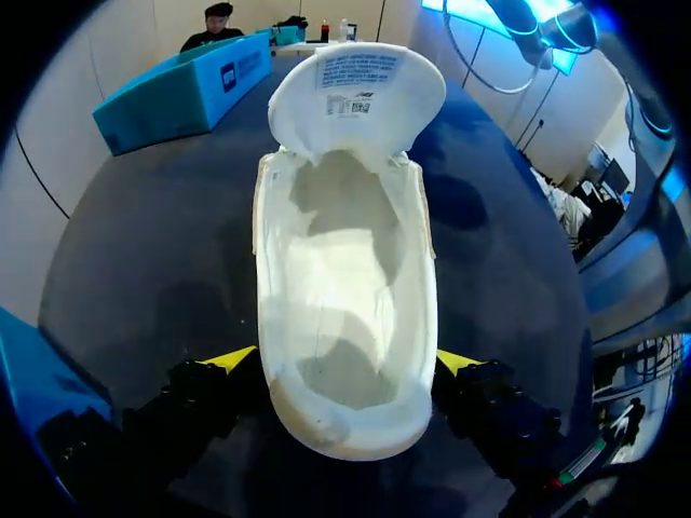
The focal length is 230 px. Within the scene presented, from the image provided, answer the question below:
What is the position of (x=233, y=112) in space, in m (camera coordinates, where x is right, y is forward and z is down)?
(-0.204, 0.320, -0.283)

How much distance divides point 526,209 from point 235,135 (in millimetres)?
476

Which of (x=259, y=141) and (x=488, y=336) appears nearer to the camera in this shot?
(x=488, y=336)

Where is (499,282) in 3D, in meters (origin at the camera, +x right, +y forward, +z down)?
(0.172, 0.208, 0.019)

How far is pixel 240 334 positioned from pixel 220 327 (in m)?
0.019

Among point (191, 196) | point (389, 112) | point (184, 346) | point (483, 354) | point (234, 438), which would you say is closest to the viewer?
point (389, 112)

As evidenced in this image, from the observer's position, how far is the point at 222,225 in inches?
8.17

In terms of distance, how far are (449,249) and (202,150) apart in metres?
0.360

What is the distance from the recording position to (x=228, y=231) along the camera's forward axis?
0.671 ft

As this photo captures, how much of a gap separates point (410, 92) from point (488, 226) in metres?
0.224

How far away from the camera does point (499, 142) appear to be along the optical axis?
1.232 feet

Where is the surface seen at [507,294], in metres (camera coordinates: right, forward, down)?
(0.182, 0.203, 0.032)

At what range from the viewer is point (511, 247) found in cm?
23.3

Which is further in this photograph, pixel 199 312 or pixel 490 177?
pixel 490 177

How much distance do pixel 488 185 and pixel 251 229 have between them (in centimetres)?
33.5

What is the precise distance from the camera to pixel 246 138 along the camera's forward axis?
0.279m

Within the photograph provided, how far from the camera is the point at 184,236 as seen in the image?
7.76 inches

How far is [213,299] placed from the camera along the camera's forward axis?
17.3cm

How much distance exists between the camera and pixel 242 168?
24.7 cm

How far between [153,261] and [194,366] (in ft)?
0.626

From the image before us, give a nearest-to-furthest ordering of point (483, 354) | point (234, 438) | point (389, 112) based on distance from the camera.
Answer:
point (389, 112)
point (234, 438)
point (483, 354)

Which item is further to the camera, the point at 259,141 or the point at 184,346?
the point at 259,141

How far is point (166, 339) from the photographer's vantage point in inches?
5.93
